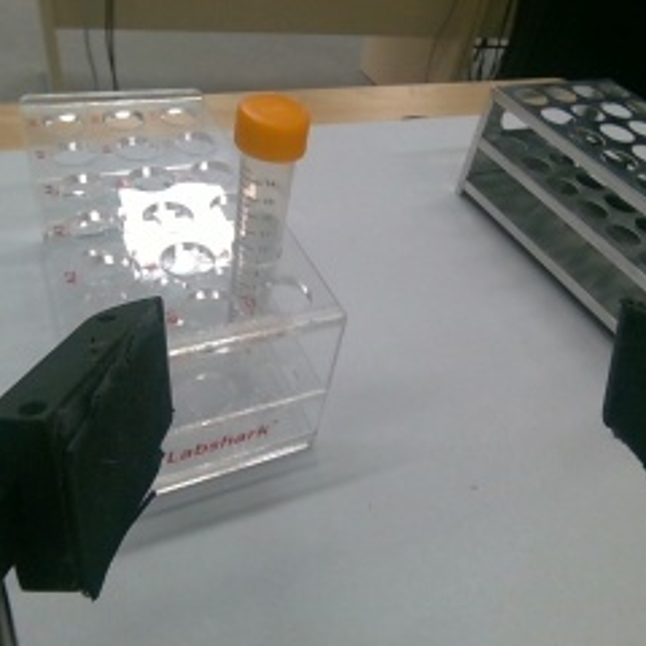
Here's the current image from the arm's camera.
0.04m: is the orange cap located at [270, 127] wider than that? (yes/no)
No
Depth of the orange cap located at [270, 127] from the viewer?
6.3in
